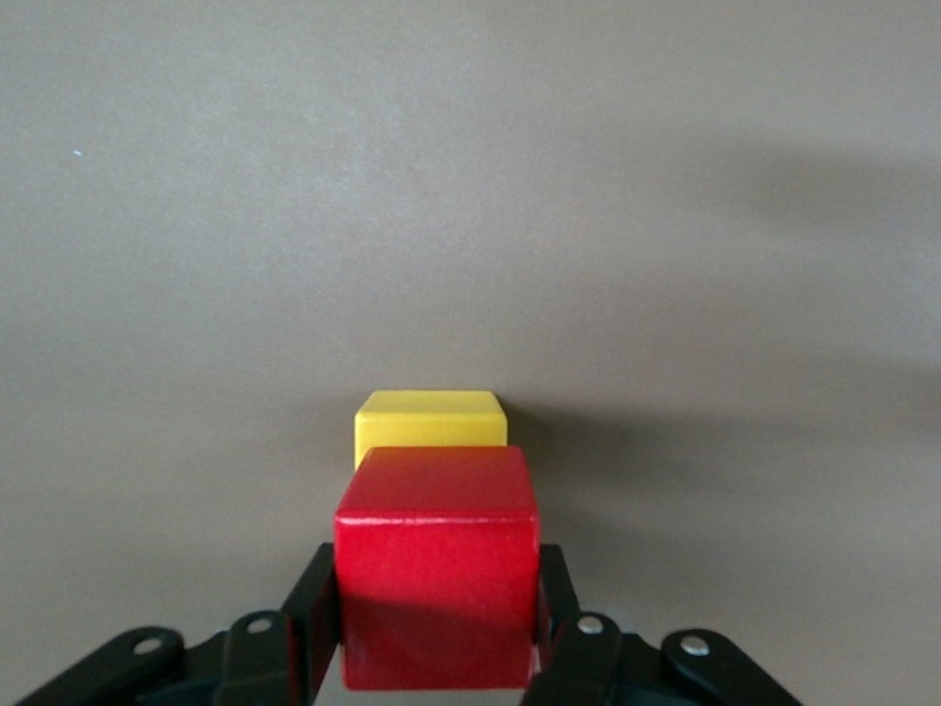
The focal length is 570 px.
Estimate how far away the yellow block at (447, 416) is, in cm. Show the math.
Real span ≈ 5.0 cm
Edge pixels: (354, 432), (502, 408)
Apparent span = √((502 - 354)² + (432 - 408)²) = 150 px
Distance = focal length × real span / apparent span = 570 × 5.0 / 150 = 19.0 cm
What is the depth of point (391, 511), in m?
0.138
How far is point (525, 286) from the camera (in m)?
0.230
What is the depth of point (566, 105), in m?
0.222
